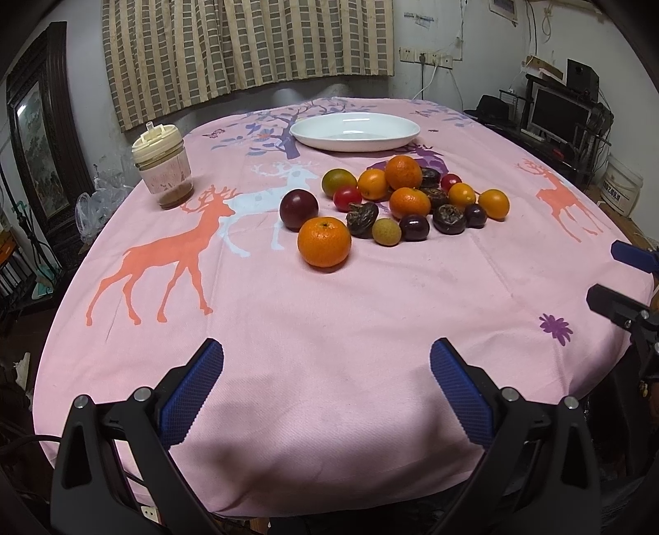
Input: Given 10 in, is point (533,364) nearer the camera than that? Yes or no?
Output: Yes.
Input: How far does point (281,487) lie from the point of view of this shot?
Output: 9.7 cm.
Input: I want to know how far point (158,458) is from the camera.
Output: 3.8 cm.
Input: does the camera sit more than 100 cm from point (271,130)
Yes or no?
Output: No.
